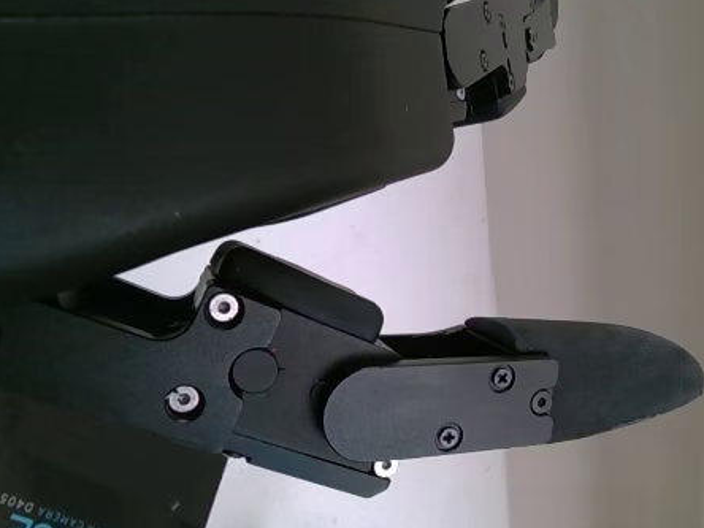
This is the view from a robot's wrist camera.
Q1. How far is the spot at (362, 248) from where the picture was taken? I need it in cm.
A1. 38.8 cm

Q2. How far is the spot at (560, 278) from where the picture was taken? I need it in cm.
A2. 60.3 cm

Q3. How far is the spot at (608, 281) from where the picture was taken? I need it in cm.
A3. 58.3 cm

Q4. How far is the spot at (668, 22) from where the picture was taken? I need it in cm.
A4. 50.5 cm

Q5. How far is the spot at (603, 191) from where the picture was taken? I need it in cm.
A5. 56.5 cm

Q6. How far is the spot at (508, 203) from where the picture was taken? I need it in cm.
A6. 60.8 cm

